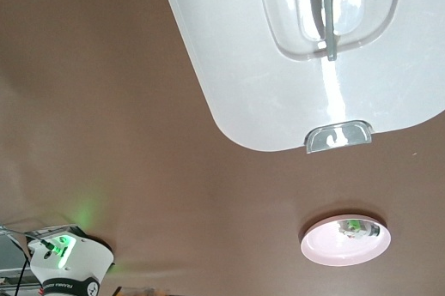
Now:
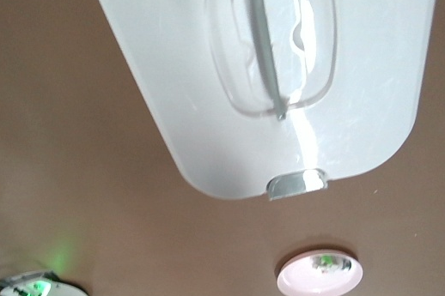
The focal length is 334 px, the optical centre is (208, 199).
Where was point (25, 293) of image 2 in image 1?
[52, 246]
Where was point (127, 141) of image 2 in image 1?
[156, 91]
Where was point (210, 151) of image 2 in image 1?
[248, 97]
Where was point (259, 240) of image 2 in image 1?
[285, 202]
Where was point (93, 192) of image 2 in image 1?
[119, 146]
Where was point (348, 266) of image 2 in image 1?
[376, 232]
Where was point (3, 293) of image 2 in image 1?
[30, 245]
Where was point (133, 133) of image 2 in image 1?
[162, 83]
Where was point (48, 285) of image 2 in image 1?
[73, 239]
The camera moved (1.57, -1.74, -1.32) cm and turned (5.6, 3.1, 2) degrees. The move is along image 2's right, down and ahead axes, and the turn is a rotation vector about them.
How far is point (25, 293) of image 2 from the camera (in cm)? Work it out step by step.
In image 1: (52, 246)
Lens distortion: small
With the camera's turn undone = (52, 246) rotated by (-5.6, -3.1, -2) degrees = (28, 288)
Parallax in y = 288 - 293 = -5 px, too small to triangulate
Depth ≈ 77.5 cm
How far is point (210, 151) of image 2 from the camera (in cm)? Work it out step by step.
In image 1: (248, 97)
Lens distortion: small
With the camera's turn undone = (248, 97) rotated by (-5.6, -3.1, -2) degrees = (226, 131)
Parallax in y = 131 - 151 = -20 px
Pixels from centre = 131 - 199 = -68 px
Depth = (focal length · move down - pixels from centre · move ahead) / parallax = (334 · (-1.74) - (-68) · (-1.32)) / (-20) = (-581.16 - 89.76) / (-20) = -670.92 / (-20) = 33.5 cm
